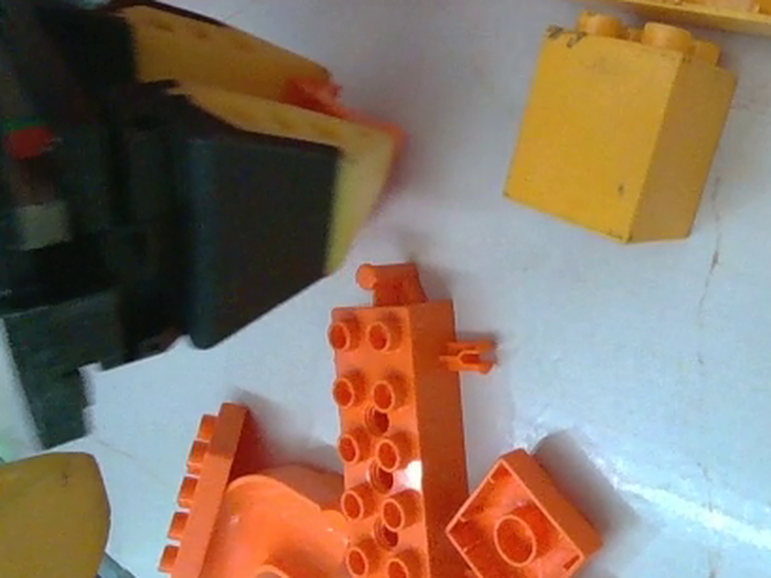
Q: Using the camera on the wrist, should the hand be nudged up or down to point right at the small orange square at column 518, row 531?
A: down
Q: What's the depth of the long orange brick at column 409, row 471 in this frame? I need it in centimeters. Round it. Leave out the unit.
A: 20
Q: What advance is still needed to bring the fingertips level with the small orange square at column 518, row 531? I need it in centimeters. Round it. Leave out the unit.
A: 7
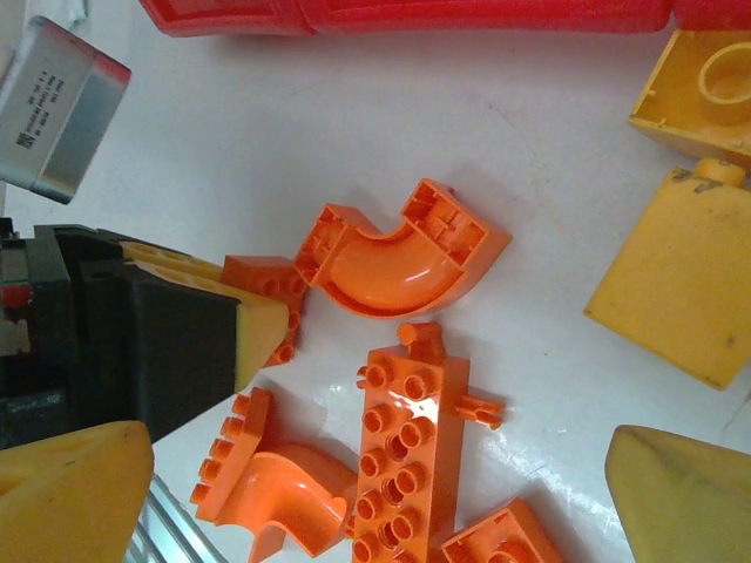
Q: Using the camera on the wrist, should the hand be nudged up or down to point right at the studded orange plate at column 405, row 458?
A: down
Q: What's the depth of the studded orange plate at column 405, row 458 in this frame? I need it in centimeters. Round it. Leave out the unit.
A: 16
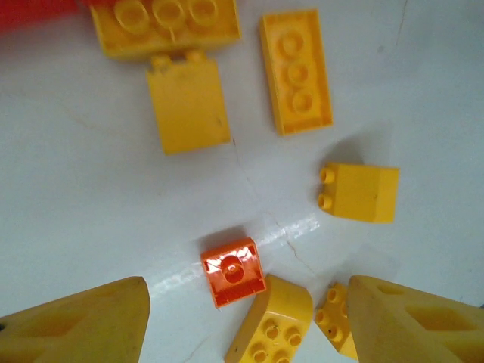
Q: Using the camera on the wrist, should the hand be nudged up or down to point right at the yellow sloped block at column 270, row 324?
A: down
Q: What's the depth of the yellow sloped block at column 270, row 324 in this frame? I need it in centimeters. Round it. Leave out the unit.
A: 17
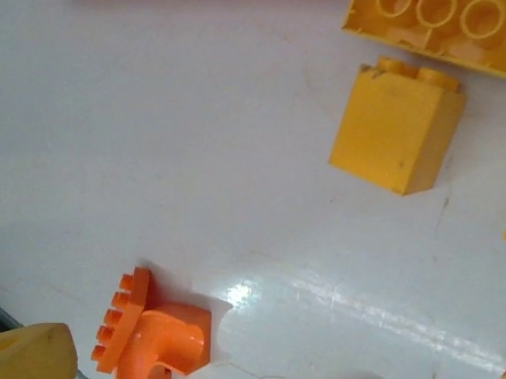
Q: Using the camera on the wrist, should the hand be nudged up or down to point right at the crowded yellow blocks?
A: up
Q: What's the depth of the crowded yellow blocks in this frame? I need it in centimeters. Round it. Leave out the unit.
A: 15
